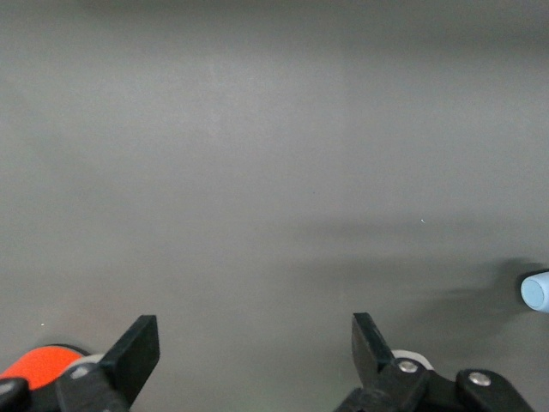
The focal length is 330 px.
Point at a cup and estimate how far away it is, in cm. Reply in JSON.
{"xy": [535, 293], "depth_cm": 53.3}
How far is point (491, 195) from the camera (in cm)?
55.4
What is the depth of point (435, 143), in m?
0.541
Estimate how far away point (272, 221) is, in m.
0.575
